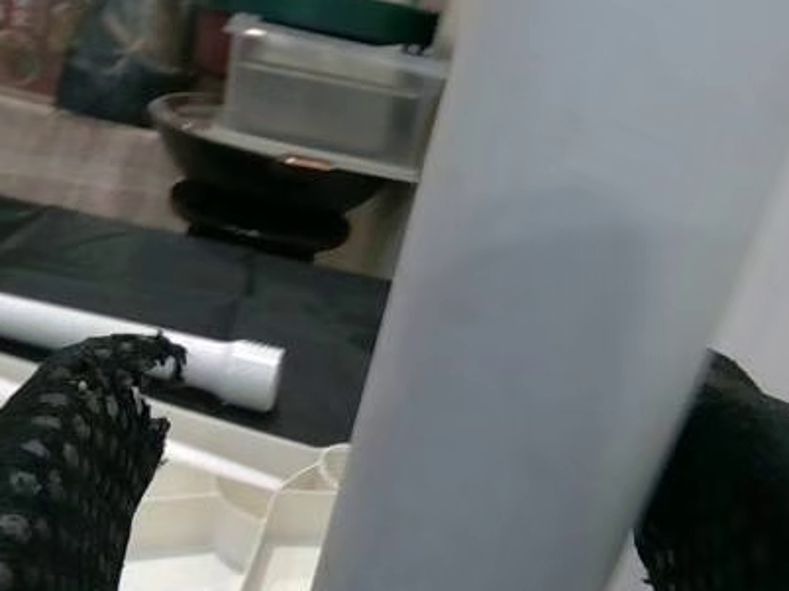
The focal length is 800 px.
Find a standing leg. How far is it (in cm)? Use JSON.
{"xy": [556, 307], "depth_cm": 6.5}
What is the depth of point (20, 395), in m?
0.083
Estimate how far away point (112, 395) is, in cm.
8.6
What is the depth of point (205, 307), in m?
0.712
